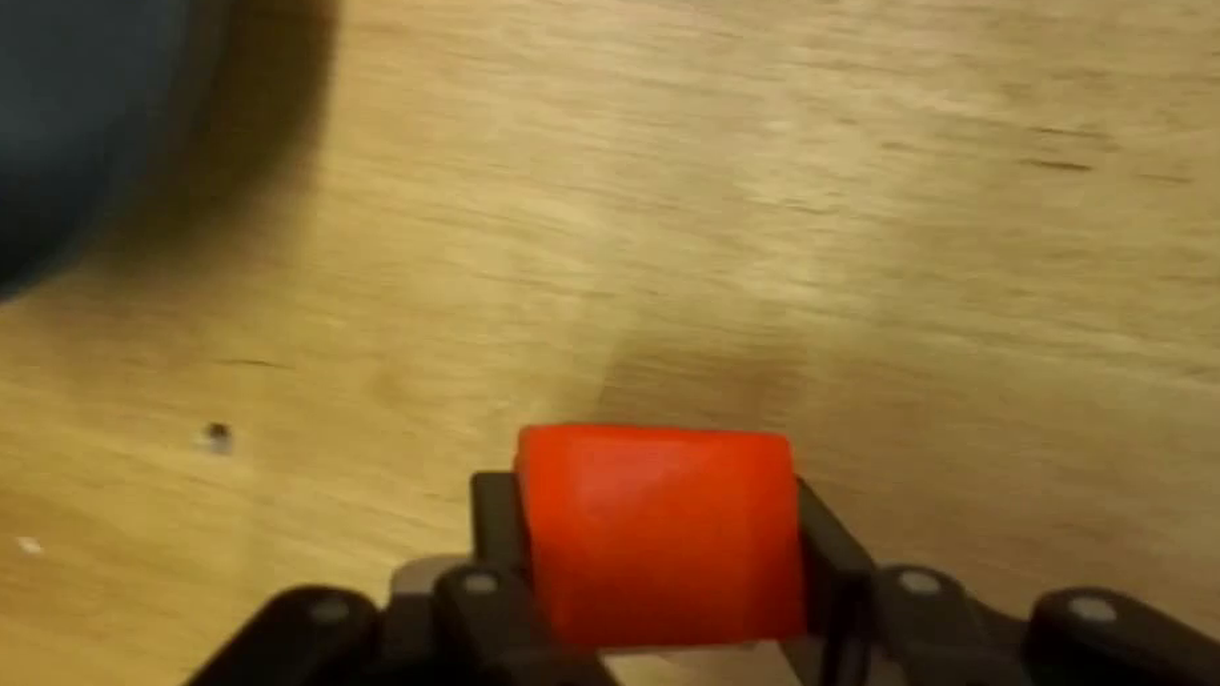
For this image, determine the depth of the orange block at (667, 534). No need to be exact.
Answer:
6 inches
